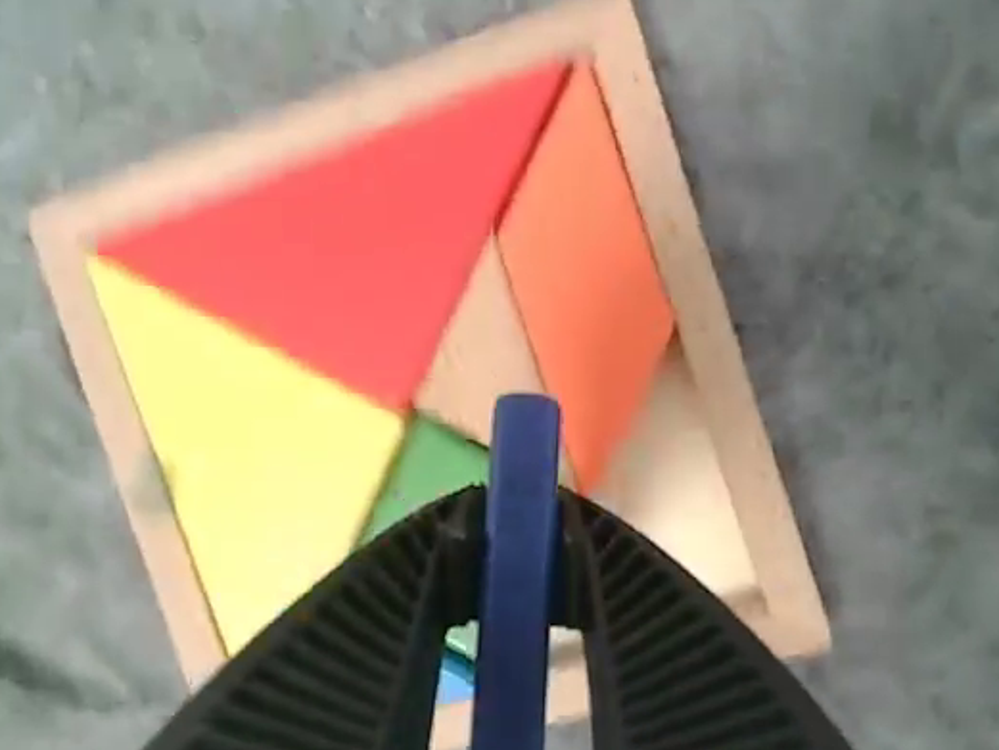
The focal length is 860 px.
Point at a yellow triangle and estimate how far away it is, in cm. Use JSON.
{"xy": [275, 459], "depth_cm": 16.1}
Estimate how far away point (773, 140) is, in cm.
15.5
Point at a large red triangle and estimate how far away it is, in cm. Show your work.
Position in the image: (338, 261)
Edges: (330, 154), (421, 378)
Span in the image = √((421 − 330)² + (378 − 154)²) = 242 px
Real span ≈ 4.4 cm
Distance from the camera = focal length × real span / span in the image = 860 × 4.4 / 242 = 15.6 cm
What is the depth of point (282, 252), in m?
0.159
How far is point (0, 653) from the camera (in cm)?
18.4
